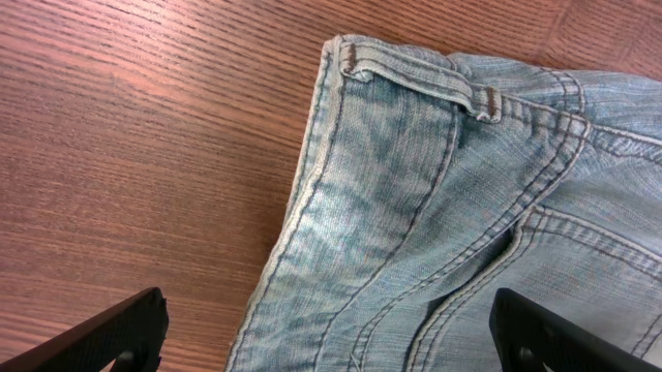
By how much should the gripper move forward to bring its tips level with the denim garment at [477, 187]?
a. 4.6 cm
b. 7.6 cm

a

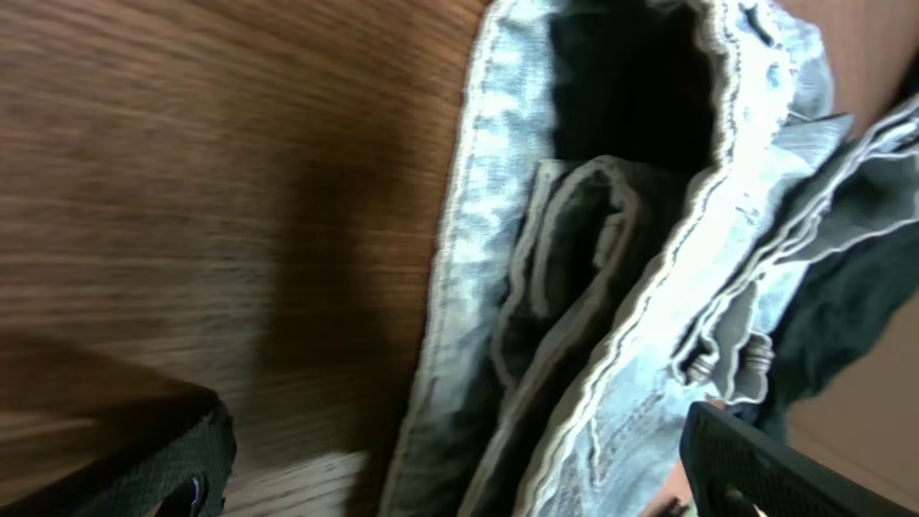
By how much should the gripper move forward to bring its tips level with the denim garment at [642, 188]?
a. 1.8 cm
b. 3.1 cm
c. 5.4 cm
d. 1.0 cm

b

